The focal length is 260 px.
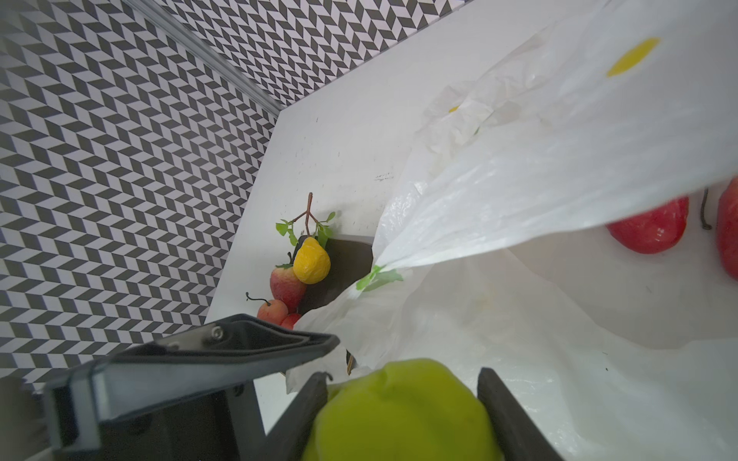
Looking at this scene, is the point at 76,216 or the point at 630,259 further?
the point at 76,216

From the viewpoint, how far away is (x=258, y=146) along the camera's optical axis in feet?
2.571

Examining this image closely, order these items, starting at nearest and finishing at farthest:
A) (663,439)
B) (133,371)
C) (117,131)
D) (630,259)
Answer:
(133,371) → (663,439) → (630,259) → (117,131)

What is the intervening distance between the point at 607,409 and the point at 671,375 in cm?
4.4

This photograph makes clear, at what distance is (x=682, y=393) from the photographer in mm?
161

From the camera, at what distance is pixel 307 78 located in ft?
2.106

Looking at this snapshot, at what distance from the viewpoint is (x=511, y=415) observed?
68 millimetres

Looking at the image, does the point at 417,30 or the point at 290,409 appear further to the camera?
the point at 417,30

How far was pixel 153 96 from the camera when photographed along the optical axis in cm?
59.9

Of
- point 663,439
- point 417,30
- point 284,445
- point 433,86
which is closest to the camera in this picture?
point 284,445

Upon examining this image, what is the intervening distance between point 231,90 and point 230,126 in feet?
0.311

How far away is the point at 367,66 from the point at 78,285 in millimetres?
705

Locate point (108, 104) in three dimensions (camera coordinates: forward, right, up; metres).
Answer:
(0.548, -0.575, 0.254)

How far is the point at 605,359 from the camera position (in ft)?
0.609

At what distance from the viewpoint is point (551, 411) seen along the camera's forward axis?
0.194 meters

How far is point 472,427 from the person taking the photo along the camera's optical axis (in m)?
0.071

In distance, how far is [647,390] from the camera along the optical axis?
0.556 feet

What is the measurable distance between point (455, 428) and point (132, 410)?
0.112 metres

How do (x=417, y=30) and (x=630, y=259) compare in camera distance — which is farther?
(x=417, y=30)

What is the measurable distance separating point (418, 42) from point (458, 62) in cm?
11.2

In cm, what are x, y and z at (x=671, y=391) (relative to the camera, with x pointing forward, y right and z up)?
(16.3, 18.5, -9.5)

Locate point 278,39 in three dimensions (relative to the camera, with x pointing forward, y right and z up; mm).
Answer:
(573, -225, 402)

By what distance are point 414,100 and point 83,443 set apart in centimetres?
42.9
